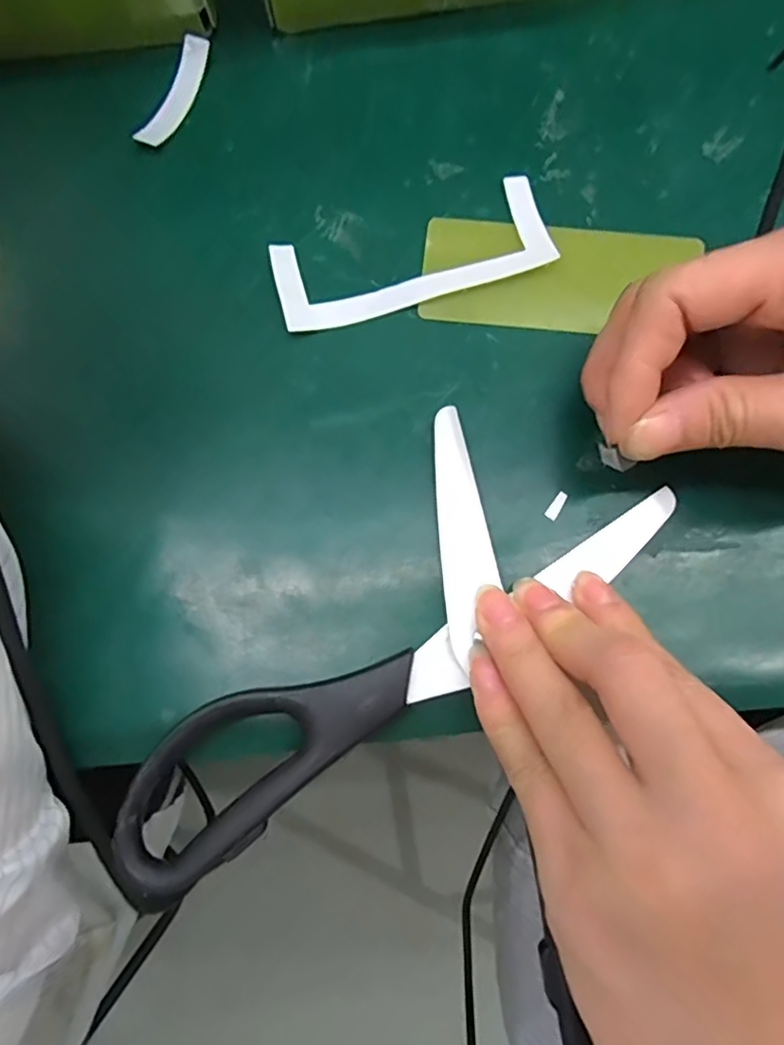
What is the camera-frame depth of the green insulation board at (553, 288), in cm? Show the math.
Edges: (427, 229), (705, 251)
Physical size across the view ≈ 9.8 cm
Size in pixels = √((705 - 427)² + (251 - 229)²) = 279 px
Focal length ≈ 610 px
Depth = focal length · physical size / size in pixels = 610 · 9.8 / 279 = 21.4 cm
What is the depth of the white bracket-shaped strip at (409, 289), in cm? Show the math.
Edges: (277, 295), (542, 218)
Physical size across the view ≈ 9.8 cm
Size in pixels = √((542 - 277)² + (295 - 218)²) = 276 px
Depth = focal length · physical size / size in pixels = 610 · 9.8 / 276 = 21.7 cm
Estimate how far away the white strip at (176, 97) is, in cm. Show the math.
Edges: (206, 37), (149, 146)
Physical size across the view ≈ 4.7 cm
Size in pixels = √((206 - 149)² + (146 - 37)²) = 123 px
Depth = focal length · physical size / size in pixels = 610 · 4.7 / 123 = 23.3 cm
